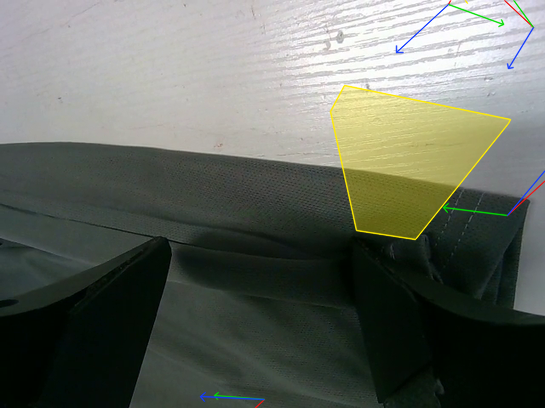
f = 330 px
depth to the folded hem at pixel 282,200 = 15.9 cm
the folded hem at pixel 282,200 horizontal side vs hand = Right
